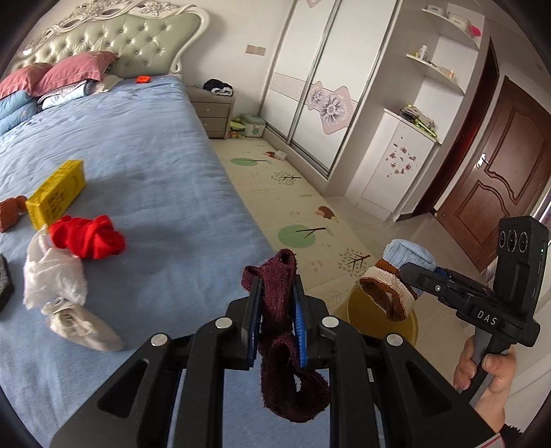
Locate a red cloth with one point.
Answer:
(88, 236)

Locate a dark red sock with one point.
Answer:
(279,300)

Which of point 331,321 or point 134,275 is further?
point 134,275

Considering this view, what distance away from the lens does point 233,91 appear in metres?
1.438

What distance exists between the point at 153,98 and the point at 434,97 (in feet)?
5.712

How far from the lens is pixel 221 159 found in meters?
1.438

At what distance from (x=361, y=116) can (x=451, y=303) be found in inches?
49.73

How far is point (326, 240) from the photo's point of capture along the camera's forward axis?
111.5cm

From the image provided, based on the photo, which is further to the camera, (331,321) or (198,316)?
(198,316)

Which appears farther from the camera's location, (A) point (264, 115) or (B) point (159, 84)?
(A) point (264, 115)

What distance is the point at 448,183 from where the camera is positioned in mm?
1718

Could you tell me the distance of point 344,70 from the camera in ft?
3.522

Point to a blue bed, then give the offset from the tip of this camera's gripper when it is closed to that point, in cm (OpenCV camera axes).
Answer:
(145,165), offset (-23.5, -15.0, 18.3)

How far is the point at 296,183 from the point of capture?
4.839ft

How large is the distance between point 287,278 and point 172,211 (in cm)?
21.1

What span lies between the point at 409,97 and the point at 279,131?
117.3 centimetres

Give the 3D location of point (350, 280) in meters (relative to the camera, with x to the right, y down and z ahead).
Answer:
(0.350, 0.240, 0.956)

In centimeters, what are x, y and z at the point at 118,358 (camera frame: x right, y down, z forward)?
(-12.8, 10.3, 11.1)

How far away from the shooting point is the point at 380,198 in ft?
4.545

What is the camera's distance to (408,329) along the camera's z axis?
532 millimetres
